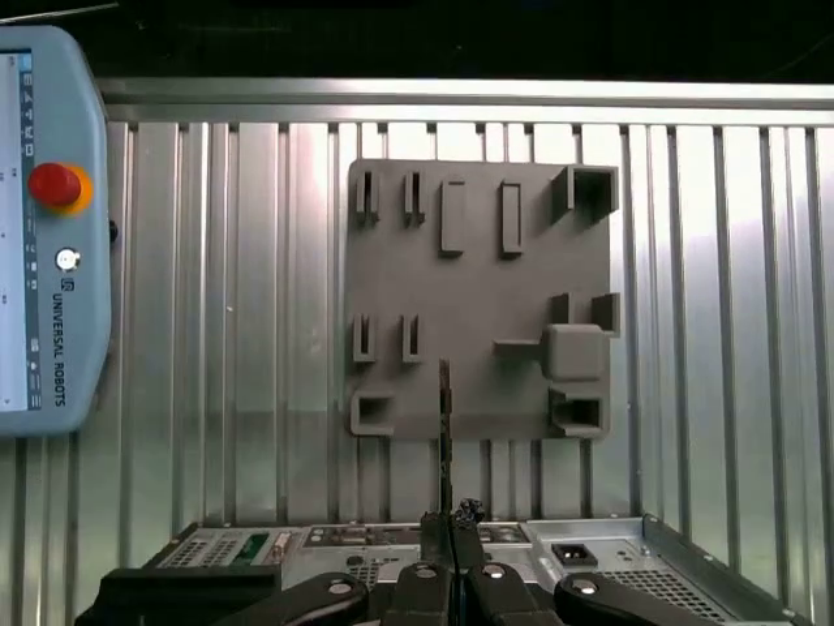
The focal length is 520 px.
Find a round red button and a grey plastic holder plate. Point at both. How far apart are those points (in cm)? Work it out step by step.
Round red button: at (54, 183), depth ≈ 34.6 cm
Grey plastic holder plate: at (478, 264), depth ≈ 40.6 cm
Gap across the image ≈ 29.9 cm
Depth gap = 40.6 − 34.6 = 6.0 cm
Straight-line distance = √(gap across the image² + depth gap²) = √(29.9² + 6.0²) = 30.5 cm
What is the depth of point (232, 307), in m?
0.404
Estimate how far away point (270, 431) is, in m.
0.400
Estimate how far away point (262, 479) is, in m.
0.398
